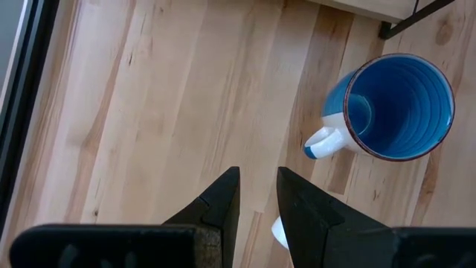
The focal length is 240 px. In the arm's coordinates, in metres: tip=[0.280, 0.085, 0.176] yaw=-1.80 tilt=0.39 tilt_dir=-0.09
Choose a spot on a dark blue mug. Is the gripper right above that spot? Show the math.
Dark blue mug: pixel (401, 108)
Going straight down, the gripper lands at: (257, 157)
Gap right in the image ~ 0.142 m
Gap up in the image ~ 0.050 m
Image right, in the arm's axes = (cos(yaw), sin(yaw)) = (cos(-1.80), sin(-1.80)) = (-0.227, -0.974)
Image up, in the arm's axes = (-sin(yaw), cos(yaw)) = (0.974, -0.227)
Move = gap right * image right + gap up * image up = 0.142 * (-0.227, -0.974) + 0.050 * (0.974, -0.227) = (0.016, -0.150) m
New position = tip + move = (0.280, 0.085) + (0.016, -0.150) = (0.296, -0.065) m
Length of the move = sqrt(0.016**2 + (-0.150)**2) = 0.151 m
Lined up (within 0.02 m)? 0.151 >= 0.02, so no
